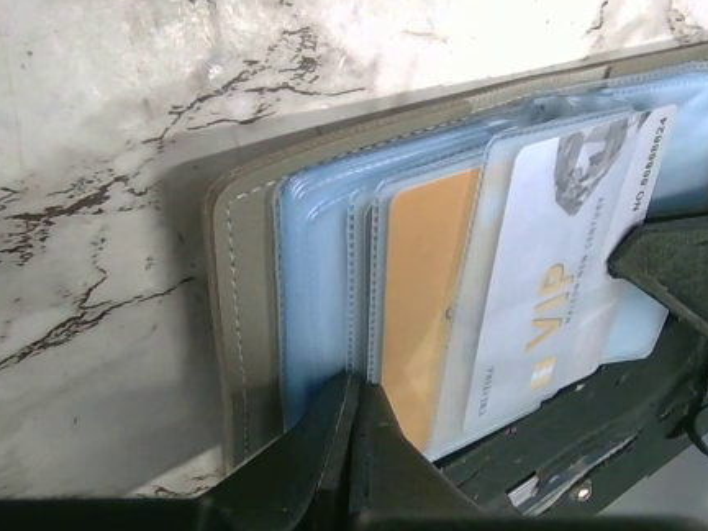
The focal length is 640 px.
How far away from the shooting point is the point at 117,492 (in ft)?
0.432

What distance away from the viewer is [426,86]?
0.127 meters

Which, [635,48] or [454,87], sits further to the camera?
[635,48]

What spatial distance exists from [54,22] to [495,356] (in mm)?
121

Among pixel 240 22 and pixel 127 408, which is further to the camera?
pixel 127 408

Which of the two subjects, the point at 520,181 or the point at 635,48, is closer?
the point at 520,181

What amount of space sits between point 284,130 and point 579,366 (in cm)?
12.5

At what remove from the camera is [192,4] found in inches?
3.76

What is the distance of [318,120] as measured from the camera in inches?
4.58

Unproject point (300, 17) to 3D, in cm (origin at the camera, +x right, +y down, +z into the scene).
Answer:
(-0.8, -3.9, 10.5)

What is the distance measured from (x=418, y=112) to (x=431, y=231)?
0.023 m

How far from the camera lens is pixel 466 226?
0.437 feet

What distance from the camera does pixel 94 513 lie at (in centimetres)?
3.2

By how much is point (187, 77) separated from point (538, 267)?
93 mm

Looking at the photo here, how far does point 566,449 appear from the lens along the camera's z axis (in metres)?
0.266

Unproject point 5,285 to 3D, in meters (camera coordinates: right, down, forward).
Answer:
(-0.053, 0.003, 0.099)

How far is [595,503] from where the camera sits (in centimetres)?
30.9
